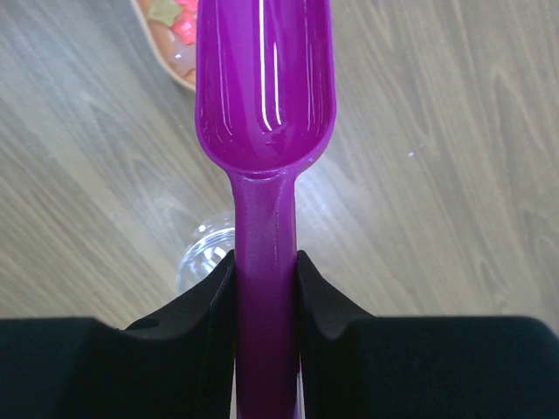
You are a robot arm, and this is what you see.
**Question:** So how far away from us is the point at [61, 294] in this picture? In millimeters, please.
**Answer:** 273

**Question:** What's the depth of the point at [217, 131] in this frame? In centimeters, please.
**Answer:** 12.3

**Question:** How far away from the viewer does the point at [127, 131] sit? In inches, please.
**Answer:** 9.6

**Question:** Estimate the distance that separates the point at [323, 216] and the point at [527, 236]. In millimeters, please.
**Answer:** 216

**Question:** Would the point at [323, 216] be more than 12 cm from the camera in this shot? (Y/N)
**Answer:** Y

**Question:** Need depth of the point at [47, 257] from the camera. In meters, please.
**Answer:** 0.262

